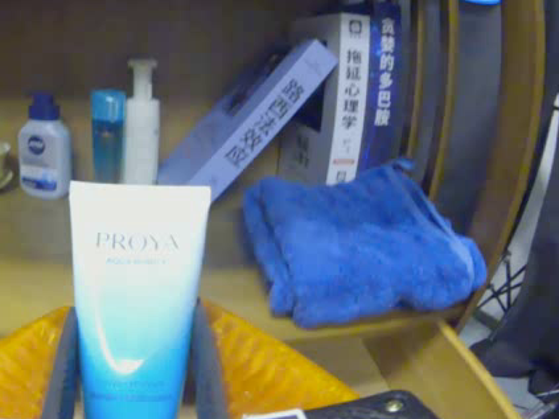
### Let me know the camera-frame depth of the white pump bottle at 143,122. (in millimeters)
465

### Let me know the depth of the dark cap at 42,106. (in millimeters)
407

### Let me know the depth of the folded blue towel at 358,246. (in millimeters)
313

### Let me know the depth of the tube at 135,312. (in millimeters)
122

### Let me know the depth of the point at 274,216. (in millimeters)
351

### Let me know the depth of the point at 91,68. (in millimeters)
481

